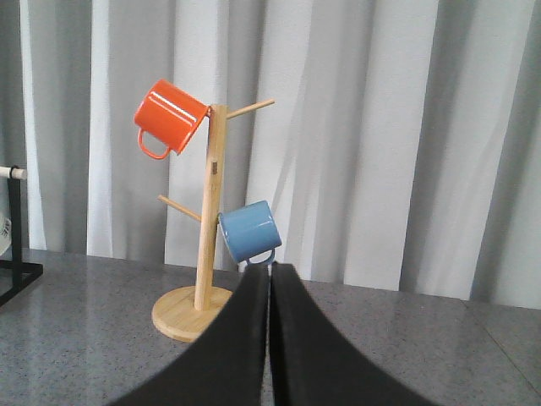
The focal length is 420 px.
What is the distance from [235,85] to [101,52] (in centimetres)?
20.6

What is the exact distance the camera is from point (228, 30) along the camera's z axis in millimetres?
625

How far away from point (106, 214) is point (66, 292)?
0.492ft

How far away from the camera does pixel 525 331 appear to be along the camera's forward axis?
63.5 cm

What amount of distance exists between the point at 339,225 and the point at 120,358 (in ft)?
1.309

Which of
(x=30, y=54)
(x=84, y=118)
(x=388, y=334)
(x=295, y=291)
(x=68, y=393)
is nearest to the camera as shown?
(x=295, y=291)

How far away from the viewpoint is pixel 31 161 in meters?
0.686

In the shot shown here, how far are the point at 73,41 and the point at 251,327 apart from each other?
716mm

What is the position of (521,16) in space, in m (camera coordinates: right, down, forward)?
(0.359, -0.249, 0.591)

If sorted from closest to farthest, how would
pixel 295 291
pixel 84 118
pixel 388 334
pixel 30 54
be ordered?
pixel 295 291 < pixel 388 334 < pixel 30 54 < pixel 84 118

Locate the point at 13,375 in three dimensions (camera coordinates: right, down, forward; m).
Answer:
(-0.264, 0.189, 0.436)

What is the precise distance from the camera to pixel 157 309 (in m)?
0.566

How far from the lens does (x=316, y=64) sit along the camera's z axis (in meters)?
0.626

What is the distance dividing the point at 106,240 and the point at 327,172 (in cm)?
39.8

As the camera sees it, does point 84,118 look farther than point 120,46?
Yes

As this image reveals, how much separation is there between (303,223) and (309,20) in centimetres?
31.9

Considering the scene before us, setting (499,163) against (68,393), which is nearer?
(68,393)

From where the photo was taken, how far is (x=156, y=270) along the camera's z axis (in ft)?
2.308

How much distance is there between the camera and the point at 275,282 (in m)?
0.100

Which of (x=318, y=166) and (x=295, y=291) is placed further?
(x=318, y=166)

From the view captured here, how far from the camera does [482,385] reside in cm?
50.0

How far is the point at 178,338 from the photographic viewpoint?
0.524m

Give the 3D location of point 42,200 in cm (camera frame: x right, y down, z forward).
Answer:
(-38.2, 1.2, 71.3)
